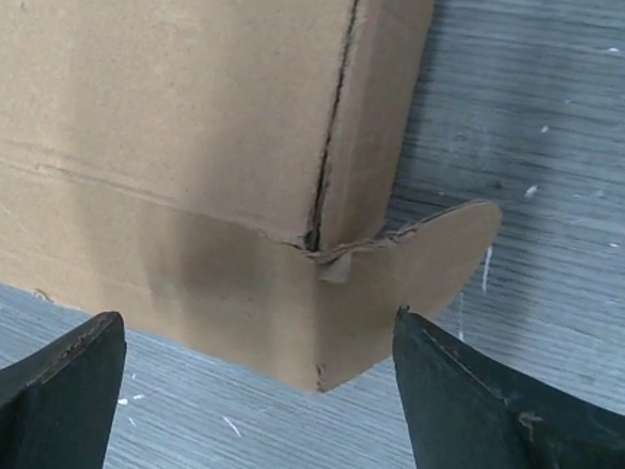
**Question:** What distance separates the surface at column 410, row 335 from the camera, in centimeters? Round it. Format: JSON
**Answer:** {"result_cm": 13}

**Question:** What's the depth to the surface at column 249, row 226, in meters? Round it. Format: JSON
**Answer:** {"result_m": 0.13}

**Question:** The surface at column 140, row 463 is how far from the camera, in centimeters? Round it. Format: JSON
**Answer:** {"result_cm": 24}

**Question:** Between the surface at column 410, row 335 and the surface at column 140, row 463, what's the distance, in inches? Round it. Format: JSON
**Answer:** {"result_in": 6}

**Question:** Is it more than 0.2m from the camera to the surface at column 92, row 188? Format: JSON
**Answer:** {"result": false}

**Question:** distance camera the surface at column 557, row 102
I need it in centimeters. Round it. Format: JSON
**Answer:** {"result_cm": 17}

